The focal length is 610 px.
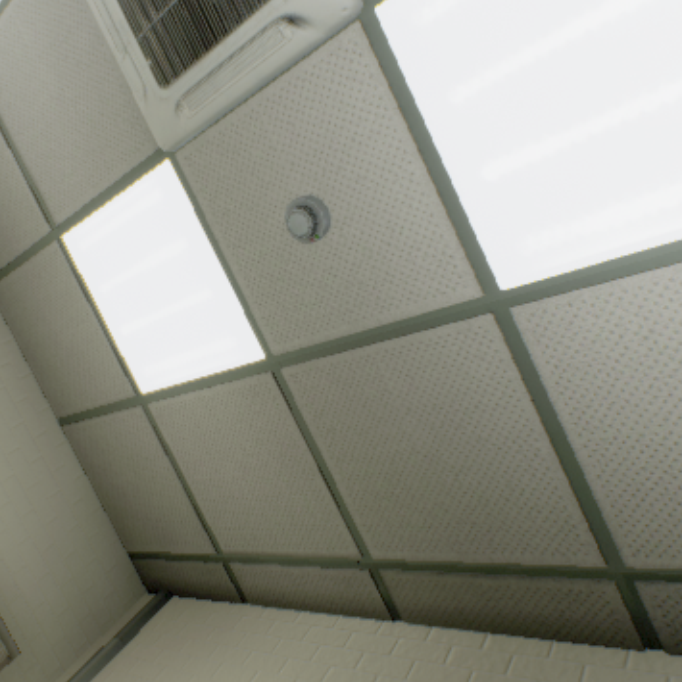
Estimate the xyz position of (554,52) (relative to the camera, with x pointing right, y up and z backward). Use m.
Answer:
(0.54, 0.75, -1.68)

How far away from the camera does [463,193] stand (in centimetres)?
195

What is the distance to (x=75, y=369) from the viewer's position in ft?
11.3

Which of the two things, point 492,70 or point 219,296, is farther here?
point 219,296

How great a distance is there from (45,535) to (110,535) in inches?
18.2

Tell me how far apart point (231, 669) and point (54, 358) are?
6.43 ft

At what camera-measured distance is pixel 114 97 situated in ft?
8.01

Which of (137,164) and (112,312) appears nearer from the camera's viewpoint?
(137,164)

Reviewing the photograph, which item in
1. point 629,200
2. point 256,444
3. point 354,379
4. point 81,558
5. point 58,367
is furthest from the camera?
point 81,558

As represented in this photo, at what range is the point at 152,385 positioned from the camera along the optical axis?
312cm

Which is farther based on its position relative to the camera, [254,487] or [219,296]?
[254,487]

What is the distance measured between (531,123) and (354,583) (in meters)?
2.13

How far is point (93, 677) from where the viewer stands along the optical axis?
3376 mm

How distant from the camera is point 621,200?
1771 mm

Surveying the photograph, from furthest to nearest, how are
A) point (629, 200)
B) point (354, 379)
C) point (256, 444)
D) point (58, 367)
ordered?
1. point (58, 367)
2. point (256, 444)
3. point (354, 379)
4. point (629, 200)

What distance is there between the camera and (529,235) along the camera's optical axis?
1.92m

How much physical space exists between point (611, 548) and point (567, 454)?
1.16ft

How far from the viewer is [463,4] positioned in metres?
1.72

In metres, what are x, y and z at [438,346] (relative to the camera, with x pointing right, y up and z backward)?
(0.32, -0.01, -2.22)

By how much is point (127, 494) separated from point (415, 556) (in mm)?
1907

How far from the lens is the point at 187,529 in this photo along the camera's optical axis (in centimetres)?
350

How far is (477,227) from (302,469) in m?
1.38

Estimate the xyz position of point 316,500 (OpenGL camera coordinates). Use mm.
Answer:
(-136, -717, -2855)
